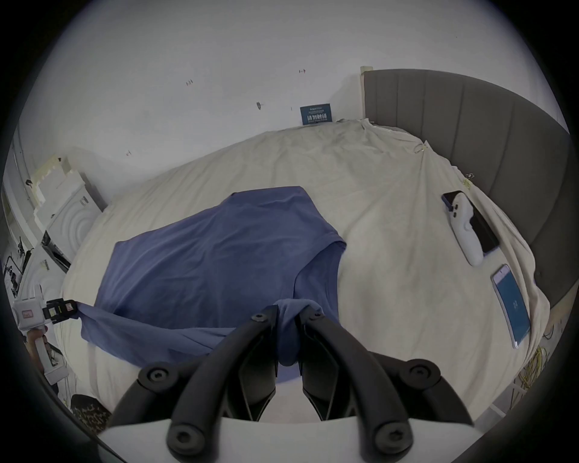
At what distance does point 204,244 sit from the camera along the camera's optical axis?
1.020ft

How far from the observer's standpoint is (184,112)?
0.710m

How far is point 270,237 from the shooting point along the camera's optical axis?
289 mm

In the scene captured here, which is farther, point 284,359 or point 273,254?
point 273,254

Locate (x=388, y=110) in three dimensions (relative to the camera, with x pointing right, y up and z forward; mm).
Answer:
(421, 520, 532)

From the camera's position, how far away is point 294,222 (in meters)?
0.303

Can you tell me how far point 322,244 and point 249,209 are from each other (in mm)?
169

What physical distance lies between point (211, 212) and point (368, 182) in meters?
0.362

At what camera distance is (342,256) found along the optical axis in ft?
0.811

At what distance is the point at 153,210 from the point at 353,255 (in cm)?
65.0

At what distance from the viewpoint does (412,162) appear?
0.366 meters

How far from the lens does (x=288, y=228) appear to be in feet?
0.975

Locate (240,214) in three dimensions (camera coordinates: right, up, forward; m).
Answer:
(-0.099, 0.035, 0.333)

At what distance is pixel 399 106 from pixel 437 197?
0.460m

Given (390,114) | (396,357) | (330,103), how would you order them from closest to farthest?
(396,357), (390,114), (330,103)

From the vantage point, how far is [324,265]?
0.790 feet

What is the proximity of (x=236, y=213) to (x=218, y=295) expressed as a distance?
168mm

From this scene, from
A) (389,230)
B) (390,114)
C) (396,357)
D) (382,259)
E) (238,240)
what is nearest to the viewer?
(396,357)

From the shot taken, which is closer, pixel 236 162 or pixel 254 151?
pixel 236 162

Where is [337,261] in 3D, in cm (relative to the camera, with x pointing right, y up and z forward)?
(6.9, -4.3, 24.2)

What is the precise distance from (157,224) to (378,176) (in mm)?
623

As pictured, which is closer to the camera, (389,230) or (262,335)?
(262,335)

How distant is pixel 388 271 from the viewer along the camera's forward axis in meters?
0.215
